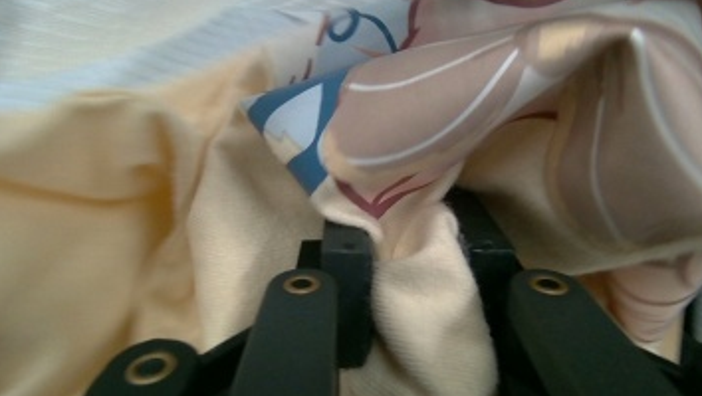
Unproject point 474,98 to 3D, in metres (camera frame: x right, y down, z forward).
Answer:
(0.022, -0.018, 0.078)

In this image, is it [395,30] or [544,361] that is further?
[395,30]

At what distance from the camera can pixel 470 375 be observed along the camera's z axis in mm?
74

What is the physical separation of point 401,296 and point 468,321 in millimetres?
13

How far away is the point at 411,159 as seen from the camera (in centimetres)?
8.4

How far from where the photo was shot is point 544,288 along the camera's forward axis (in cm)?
7.3

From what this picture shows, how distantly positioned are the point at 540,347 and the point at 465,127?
4.0 cm

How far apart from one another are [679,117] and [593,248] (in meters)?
0.03

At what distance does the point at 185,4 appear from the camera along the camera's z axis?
0.614 ft

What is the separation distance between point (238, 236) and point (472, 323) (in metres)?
0.06

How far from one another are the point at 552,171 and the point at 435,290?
35mm

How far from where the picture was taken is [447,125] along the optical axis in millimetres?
80

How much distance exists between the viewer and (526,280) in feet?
0.24

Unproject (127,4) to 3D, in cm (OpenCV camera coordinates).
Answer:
(-9.4, -8.1, 18.3)

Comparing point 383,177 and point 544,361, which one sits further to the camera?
point 383,177

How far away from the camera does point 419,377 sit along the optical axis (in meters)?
0.08

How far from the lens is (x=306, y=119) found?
0.304 feet

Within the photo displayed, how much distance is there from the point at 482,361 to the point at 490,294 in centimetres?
1.3

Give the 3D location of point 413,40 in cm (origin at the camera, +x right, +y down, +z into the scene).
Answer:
(1.4, -3.5, 9.5)

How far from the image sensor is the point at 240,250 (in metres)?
0.10

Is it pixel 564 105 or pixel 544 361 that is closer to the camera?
pixel 544 361
